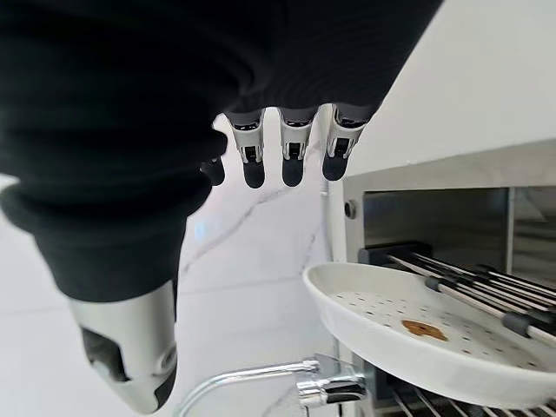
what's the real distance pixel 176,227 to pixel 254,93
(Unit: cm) Roughly 4.7 cm.
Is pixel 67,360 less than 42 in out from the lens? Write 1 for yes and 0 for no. 1
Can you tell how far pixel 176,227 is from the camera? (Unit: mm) I'd say 62 mm.
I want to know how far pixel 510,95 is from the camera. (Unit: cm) 16.8 cm from the camera.
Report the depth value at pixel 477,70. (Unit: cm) Approximately 19.2 cm.
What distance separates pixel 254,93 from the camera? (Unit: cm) It's 8.1 cm away.
